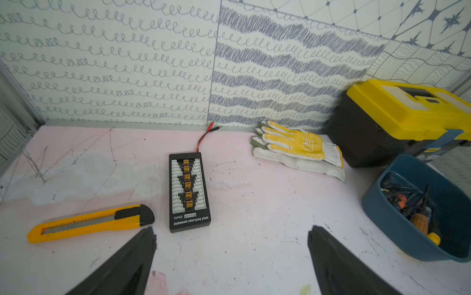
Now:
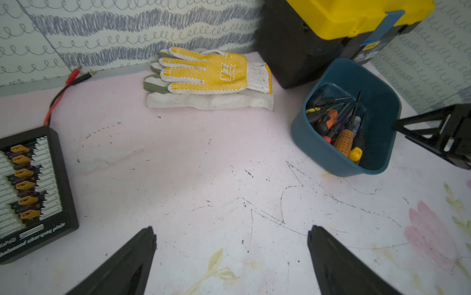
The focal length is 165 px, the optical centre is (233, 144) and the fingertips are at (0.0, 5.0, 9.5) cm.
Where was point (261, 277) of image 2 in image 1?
out of view
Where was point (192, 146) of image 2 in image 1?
[283, 192]
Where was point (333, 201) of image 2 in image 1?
[412, 282]
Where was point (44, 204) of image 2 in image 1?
[197, 200]
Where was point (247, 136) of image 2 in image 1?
[324, 196]
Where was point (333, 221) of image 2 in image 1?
out of view
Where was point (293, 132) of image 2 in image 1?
[364, 204]
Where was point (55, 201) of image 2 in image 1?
[203, 200]
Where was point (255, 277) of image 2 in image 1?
out of view
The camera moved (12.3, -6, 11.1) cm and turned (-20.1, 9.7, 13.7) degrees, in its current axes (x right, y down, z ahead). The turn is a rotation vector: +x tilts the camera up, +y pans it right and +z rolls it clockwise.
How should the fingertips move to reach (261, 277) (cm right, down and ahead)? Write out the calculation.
In image 1: out of view, so can't triangulate
Depth by eye ≈ 22.3 cm
Right of the camera ≈ 3.8 cm
Down from the camera ≈ 16.9 cm
From the fingertips = (right, down, depth) - fingertips = (3.8, 16.9, 22.3) - (0.0, 5.0, 9.5) = (3.8, 11.9, 12.8) cm
Between the fingers? no
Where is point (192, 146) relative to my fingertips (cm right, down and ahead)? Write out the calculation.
In image 1: (283, 192)
Lens distortion: small
Corrected for the turn = (283, 192) rotated by (20.1, -9.7, -13.7) degrees = (255, 124)
Disparity in x = 255 - 192 = 63 px
Pixels from centre = 255 - 233 = 22 px
Depth = (focal length * move right - pixels from centre * move ahead) / disparity = (165 * 12.3 - 22 * 11.1) / 63 = (2029.5 - 244.2) / 63 = 1785.3 / 63 = 28.3 cm
Right of the camera = (x - centre x) * depth / focal length = (192 - 233) * 28.3 / 165 = -7.0 cm
Down from the camera = (y - centre y) * depth / focal length = (146 - 144) * 28.3 / 165 = 0.3 cm
From the fingertips = (right, down, depth) - fingertips = (-7.0, 0.3, 28.3) - (0.0, 5.0, 9.5) = (-7.0, -4.7, 18.8) cm
Between the fingers? no
